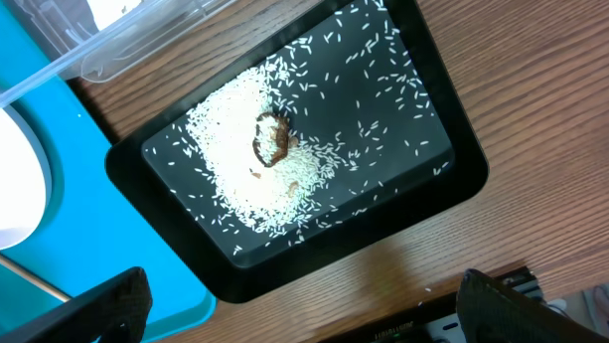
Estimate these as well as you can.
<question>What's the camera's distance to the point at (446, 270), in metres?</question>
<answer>Looks like 0.340 m.</answer>
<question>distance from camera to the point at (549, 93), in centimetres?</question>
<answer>Roughly 26.6 cm.</answer>
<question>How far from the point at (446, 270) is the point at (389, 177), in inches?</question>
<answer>Approximately 5.1 in.</answer>
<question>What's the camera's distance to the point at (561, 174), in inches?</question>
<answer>Approximately 11.5 in.</answer>
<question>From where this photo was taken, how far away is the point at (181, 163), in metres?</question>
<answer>0.300 m.</answer>
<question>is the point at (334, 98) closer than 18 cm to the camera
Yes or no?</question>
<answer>No</answer>
